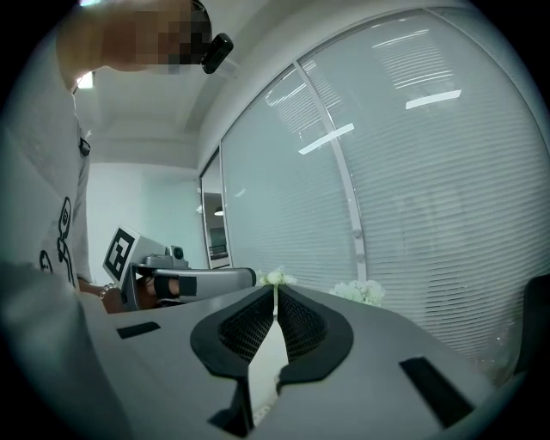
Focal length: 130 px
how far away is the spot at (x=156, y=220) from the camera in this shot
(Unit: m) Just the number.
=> 1.361
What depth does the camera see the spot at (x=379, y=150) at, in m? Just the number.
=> 0.400
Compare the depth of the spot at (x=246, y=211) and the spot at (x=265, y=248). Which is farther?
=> spot at (x=246, y=211)
